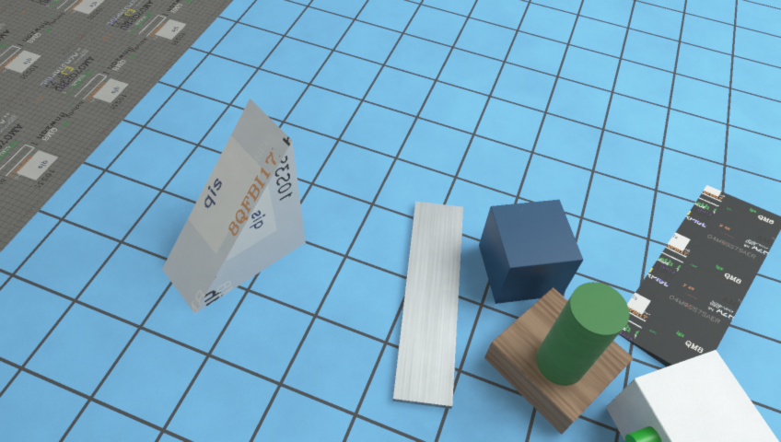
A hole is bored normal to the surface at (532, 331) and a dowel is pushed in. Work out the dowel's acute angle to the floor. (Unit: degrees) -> 90
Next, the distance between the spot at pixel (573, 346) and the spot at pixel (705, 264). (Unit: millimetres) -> 170
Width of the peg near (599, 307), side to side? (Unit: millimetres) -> 28
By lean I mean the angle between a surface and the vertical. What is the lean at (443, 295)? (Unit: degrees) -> 90
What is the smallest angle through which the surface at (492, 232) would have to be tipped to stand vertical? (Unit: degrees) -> 0
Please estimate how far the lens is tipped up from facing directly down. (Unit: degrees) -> 35
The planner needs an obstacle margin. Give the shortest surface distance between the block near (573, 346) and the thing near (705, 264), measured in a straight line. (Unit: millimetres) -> 20
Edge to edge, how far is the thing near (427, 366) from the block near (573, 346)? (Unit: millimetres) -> 18
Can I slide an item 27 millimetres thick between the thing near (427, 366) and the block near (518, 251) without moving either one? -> no
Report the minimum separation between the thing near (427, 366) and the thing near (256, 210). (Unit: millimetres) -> 72
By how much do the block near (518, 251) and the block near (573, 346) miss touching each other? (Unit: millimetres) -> 4
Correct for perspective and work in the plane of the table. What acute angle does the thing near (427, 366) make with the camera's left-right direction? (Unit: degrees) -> 83
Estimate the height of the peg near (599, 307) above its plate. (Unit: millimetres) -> 68
